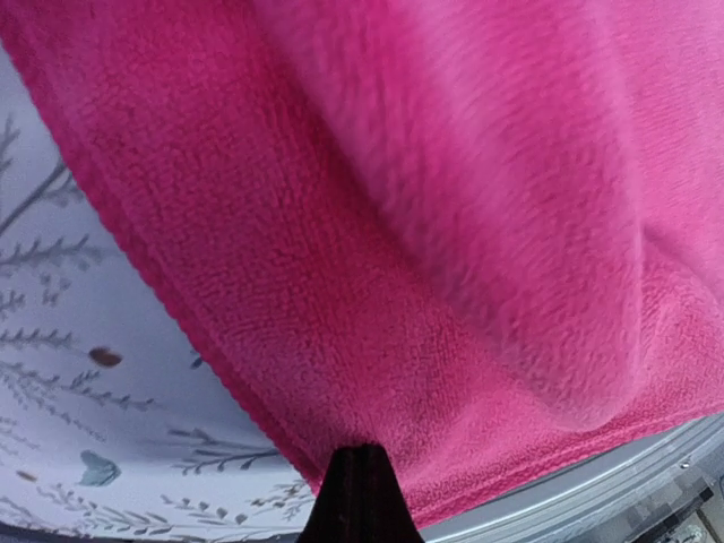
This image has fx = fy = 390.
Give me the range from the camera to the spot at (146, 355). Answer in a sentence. Measured from the camera, the spot at (146, 355) is 6.8 cm away.
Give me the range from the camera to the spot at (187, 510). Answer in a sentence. Measured from the camera, the spot at (187, 510) is 10.2 cm away.
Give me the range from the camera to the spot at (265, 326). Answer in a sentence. Measured from the camera, the spot at (265, 326) is 6.9 cm away.
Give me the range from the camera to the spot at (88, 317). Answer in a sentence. Measured from the camera, the spot at (88, 317) is 6.2 cm away.
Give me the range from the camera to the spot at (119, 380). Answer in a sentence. Measured from the camera, the spot at (119, 380) is 7.1 cm away.
